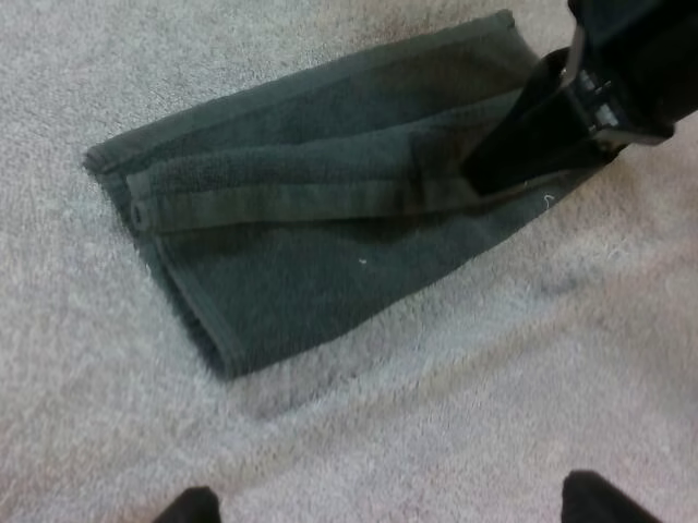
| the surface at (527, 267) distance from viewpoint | 36cm. |
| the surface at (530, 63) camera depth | 41cm. |
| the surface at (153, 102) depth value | 30cm. |
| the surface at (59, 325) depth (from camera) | 26cm. |
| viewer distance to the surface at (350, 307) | 31cm. |
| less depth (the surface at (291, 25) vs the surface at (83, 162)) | The surface at (83, 162). |
